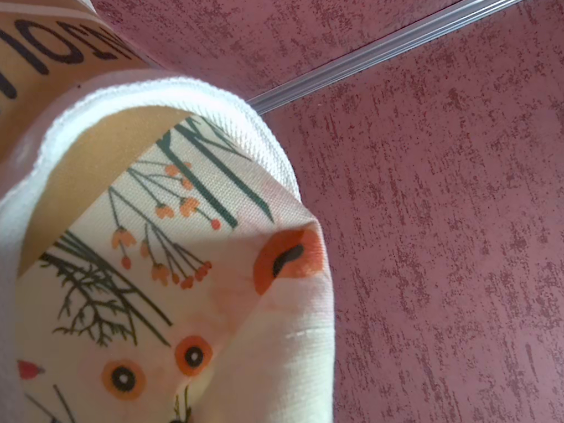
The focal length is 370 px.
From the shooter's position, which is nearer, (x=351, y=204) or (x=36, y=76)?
(x=36, y=76)

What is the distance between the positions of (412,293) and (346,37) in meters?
0.506

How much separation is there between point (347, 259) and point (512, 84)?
0.436 metres

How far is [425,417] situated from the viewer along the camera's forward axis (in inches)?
33.21

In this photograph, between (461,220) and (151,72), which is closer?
(151,72)

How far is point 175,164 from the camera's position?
0.397 feet

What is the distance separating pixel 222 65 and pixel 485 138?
0.531 meters

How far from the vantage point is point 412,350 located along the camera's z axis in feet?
2.802

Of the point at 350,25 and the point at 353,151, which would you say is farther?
the point at 353,151

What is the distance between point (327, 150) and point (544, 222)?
0.413 metres

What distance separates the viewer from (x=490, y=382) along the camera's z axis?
822mm

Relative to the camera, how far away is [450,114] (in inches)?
33.86

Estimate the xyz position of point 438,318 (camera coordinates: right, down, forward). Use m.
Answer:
(0.304, 0.207, 0.847)

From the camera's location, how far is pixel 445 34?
2.845ft

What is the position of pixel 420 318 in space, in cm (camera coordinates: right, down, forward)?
(27.5, 20.9, 85.4)

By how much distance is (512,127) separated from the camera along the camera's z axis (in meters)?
0.836

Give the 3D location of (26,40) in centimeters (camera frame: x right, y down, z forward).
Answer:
(-8.8, -5.6, 11.5)

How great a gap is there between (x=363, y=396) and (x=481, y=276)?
0.334 m

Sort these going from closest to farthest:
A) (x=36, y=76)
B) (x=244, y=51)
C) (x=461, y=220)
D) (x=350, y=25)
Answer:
1. (x=36, y=76)
2. (x=244, y=51)
3. (x=350, y=25)
4. (x=461, y=220)

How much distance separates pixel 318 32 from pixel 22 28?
0.684m

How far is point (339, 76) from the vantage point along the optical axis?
903 millimetres

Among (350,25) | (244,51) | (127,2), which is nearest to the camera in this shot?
(127,2)

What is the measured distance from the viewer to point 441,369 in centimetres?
84.2
